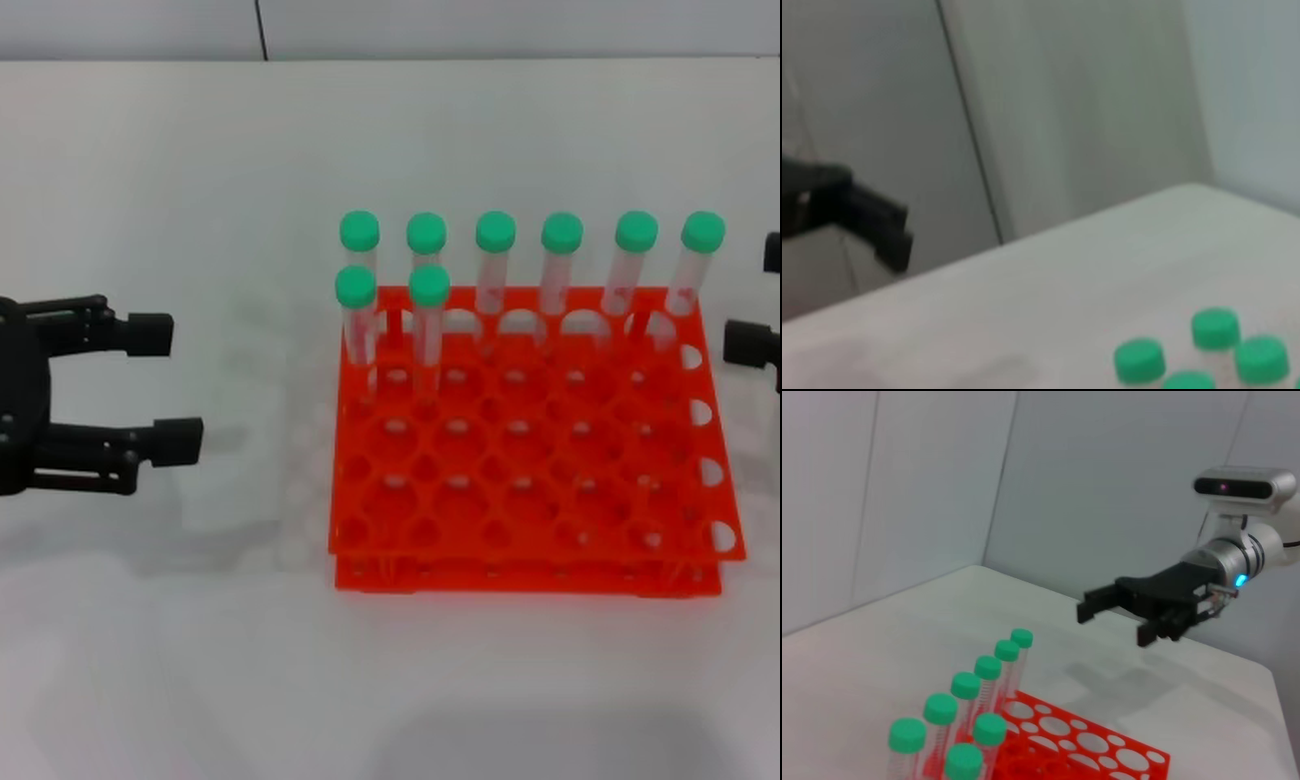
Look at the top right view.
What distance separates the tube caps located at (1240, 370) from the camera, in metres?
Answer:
Estimated at 0.386 m.
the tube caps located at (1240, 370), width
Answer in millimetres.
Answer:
Somewhere near 23 mm.
